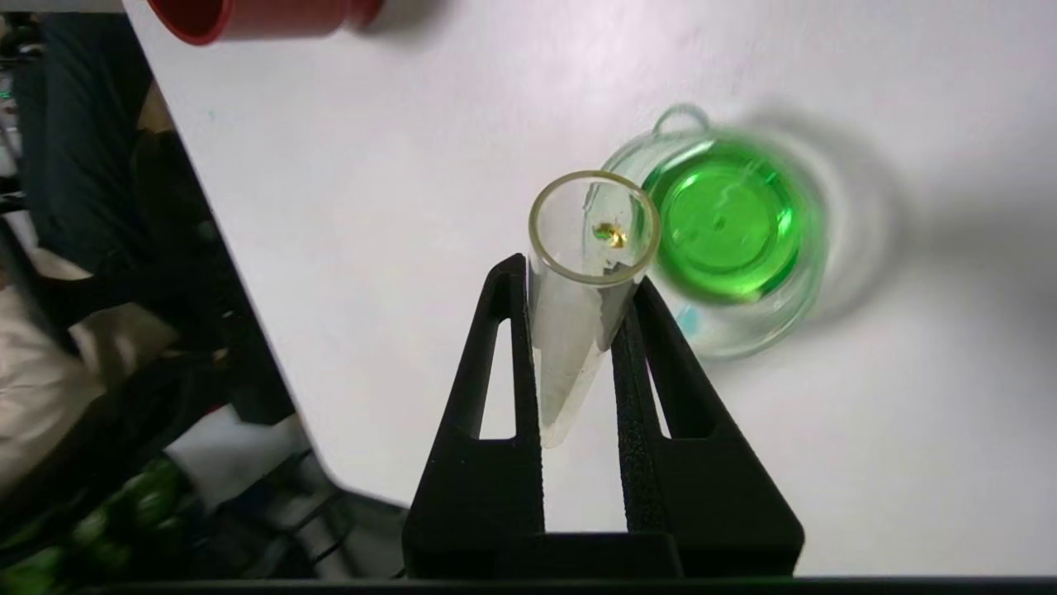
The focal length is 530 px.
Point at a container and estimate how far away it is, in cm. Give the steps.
Pixel: (743, 340)
Edges: (666, 109), (795, 327)
Size in pixels = sqrt((795 - 666)^2 + (327 - 109)^2) = 253 px
Physical size: about 10.6 cm
Distance from the camera = focal length * physical size / size in pixels = 530 * 10.6 / 253 = 22.2 cm
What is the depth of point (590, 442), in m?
0.31
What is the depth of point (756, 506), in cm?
7.0
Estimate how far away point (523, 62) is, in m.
0.25
